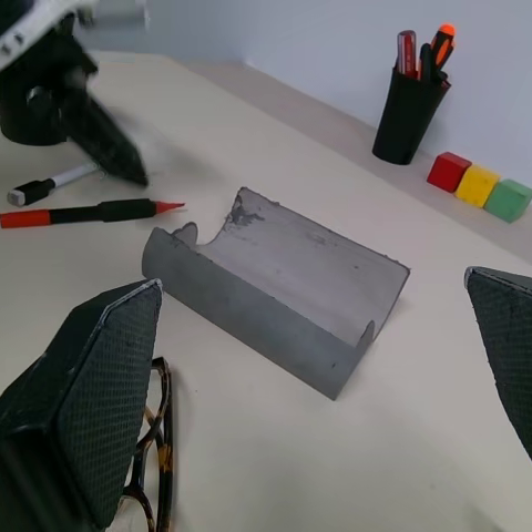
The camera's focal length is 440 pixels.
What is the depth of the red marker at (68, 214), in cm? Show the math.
True span ≈ 14.2 cm
Opposite edges: (0, 221), (184, 204)
Apparent span = √((184 - 0)² + (221 - 204)²) = 185 px
Distance = focal length · true span / apparent span = 440 · 14.2 / 185 = 33.8 cm
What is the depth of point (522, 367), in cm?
7.9
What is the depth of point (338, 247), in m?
0.327
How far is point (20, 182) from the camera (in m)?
0.368
